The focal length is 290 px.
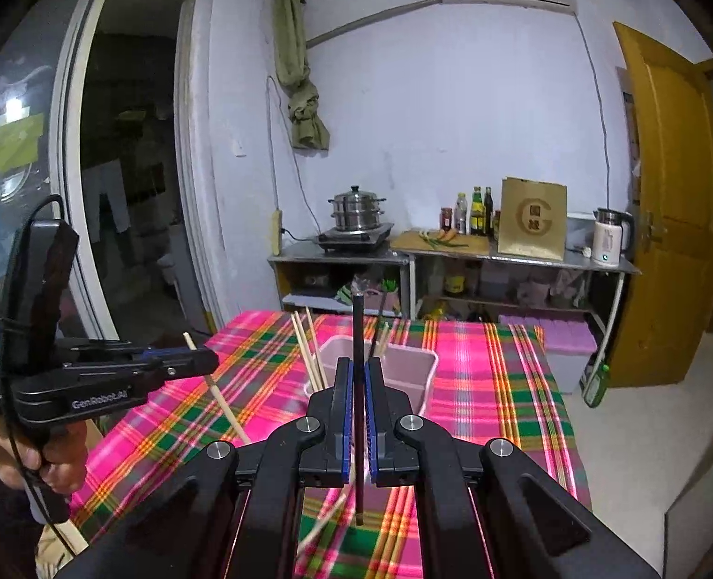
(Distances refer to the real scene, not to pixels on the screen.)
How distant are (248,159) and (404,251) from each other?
0.875 meters

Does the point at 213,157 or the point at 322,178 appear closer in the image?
the point at 213,157

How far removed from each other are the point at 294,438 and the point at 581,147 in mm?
1766

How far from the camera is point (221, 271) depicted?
49.03 inches

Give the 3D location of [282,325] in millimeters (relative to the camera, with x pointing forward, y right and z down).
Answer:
(725, -191, 92)

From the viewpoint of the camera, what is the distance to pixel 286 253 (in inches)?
58.39

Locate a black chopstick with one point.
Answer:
[357,402]

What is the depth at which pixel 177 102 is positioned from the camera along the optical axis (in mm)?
973

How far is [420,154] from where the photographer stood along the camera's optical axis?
1.445 m

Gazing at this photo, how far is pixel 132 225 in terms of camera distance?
232.0cm

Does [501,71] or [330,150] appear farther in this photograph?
[330,150]

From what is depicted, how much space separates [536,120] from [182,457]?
1860 millimetres

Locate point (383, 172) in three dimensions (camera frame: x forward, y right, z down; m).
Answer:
(1.565, 0.154, -0.673)

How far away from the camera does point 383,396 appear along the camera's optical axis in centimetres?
9.1

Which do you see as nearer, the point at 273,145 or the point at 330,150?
the point at 273,145

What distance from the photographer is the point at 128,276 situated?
7.876ft

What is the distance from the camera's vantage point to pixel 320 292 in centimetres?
155.5

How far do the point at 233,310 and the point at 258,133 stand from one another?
0.908 m
